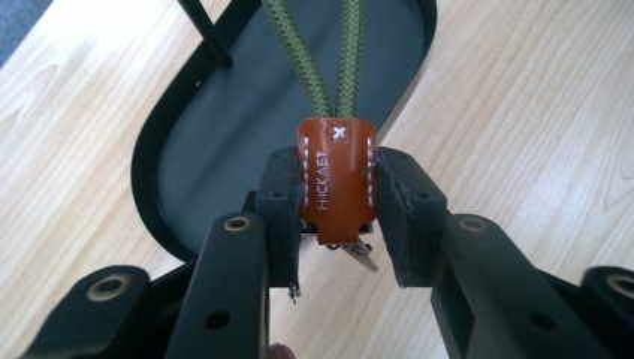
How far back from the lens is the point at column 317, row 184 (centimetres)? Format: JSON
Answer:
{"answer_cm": 9.8}
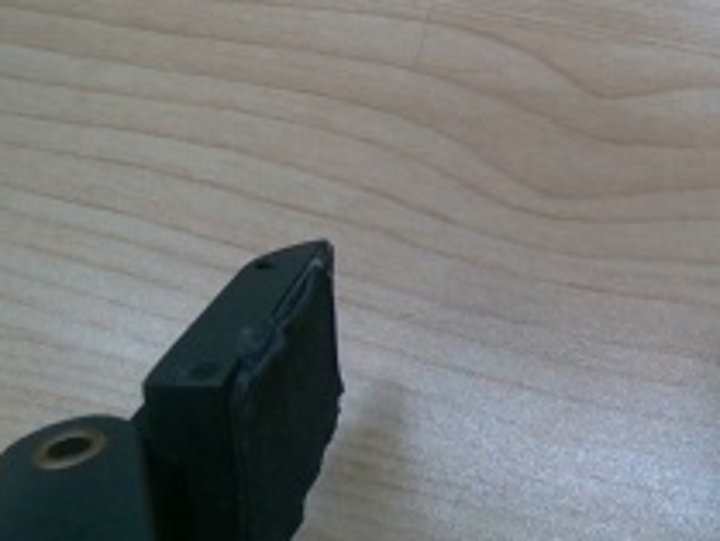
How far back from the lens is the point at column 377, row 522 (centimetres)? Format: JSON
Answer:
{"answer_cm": 10.7}
